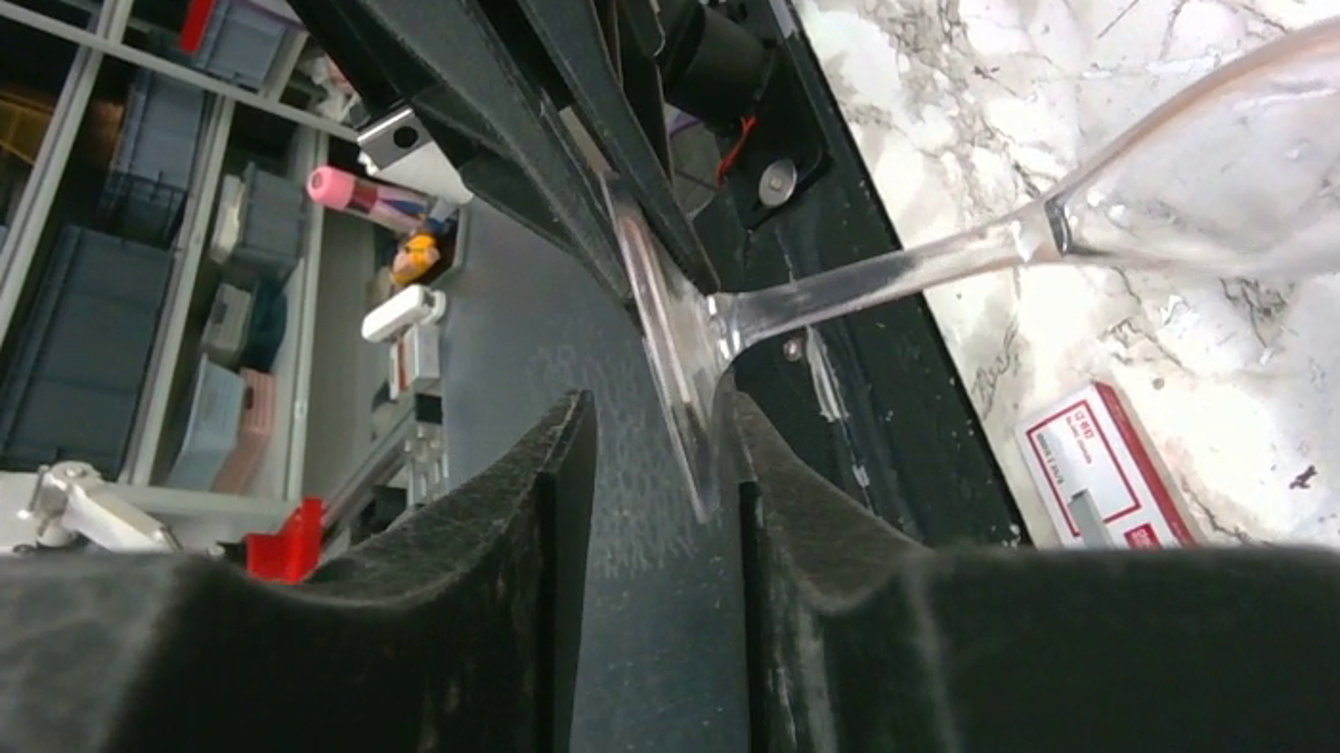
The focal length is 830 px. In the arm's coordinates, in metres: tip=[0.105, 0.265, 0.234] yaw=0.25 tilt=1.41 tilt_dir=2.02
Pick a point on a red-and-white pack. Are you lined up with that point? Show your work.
Red-and-white pack: at (1100, 476)
Going straight down, the gripper lands at: (1183, 534)
Offset right in the image ≈ -0.017 m
Offset up in the image ≈ 0.021 m
Image right, in the arm's axes = (cos(yaw), sin(yaw)) = (cos(0.25), sin(0.25)) = (0.969, 0.247)
Image up, in the arm's axes = (-sin(yaw), cos(yaw)) = (-0.247, 0.969)
Move = offset right × image right + offset up × image up = -0.017 × (0.969, 0.247) + 0.021 × (-0.247, 0.969) = (-0.022, 0.016) m
Goal = tip + move = (0.105, 0.265) + (-0.022, 0.016) = (0.083, 0.281) m
Length of the move = √((-0.022)² + 0.016²) = 0.027 m
Lined up (within 0.02 m)? 0.027 ≥ 0.02, so no
